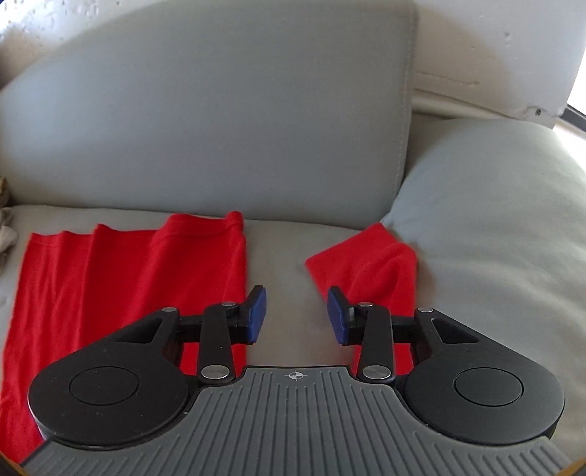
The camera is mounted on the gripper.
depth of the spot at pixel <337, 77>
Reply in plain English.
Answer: From where the picture was taken, the spot at pixel <337, 77> is about 0.217 meters away.
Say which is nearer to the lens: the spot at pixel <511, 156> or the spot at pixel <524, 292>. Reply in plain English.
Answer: Weighing the spot at pixel <511, 156> against the spot at pixel <524, 292> for camera distance, the nearer is the spot at pixel <524, 292>.
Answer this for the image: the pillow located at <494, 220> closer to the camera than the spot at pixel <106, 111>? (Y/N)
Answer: Y
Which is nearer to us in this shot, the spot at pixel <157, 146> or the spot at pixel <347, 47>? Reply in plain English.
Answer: The nearer to the camera, of the spot at pixel <157, 146> and the spot at pixel <347, 47>, is the spot at pixel <347, 47>.
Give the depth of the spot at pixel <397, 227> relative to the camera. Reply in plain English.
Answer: The spot at pixel <397, 227> sits 0.249 meters from the camera.
